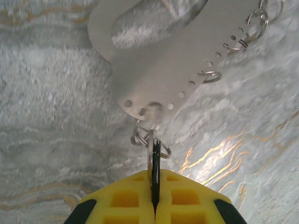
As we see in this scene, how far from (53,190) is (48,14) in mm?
115

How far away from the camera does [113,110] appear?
0.125 metres

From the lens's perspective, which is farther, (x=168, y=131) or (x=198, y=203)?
(x=168, y=131)

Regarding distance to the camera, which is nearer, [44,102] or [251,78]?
[44,102]

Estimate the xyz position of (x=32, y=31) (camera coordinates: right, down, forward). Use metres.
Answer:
(-0.077, -0.052, 0.117)

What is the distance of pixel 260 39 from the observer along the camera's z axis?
0.145 metres

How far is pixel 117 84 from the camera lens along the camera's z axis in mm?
123

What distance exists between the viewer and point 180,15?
0.134 m

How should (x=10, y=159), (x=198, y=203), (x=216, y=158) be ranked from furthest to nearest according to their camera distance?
(x=216, y=158) → (x=10, y=159) → (x=198, y=203)

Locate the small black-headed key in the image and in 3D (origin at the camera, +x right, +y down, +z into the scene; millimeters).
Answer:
(155, 156), at (1, 17, 69)

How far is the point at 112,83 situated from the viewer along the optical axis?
12.5 centimetres

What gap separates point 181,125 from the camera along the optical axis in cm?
13.3

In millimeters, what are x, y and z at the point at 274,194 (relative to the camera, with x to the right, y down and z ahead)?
(98, 66, 145)

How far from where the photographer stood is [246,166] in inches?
5.56

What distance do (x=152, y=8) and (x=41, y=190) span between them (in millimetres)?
145

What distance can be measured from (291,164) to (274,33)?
10.8cm

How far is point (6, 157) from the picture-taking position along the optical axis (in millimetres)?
114

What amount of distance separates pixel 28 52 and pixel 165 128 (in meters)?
0.103
